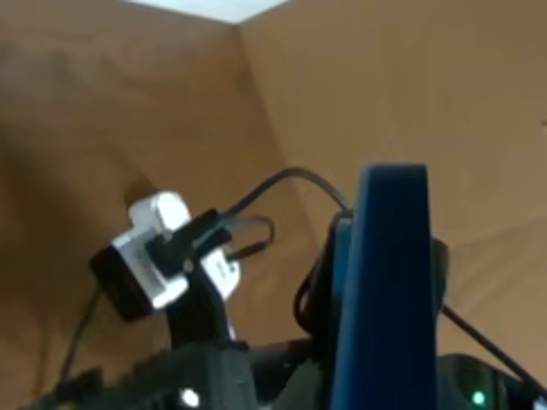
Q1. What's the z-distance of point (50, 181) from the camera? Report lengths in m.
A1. 0.593 meters

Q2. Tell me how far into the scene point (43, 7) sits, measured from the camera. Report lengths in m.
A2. 0.658 meters

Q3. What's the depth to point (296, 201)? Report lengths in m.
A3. 1.071 meters

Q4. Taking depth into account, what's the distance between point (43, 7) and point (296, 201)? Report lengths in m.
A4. 0.502 meters

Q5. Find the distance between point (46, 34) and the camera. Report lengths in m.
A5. 0.649 meters

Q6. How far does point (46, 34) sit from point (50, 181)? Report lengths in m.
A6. 0.141 meters

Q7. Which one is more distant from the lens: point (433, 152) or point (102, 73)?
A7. Point (433, 152)

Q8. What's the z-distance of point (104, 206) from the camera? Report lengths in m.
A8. 0.645 meters

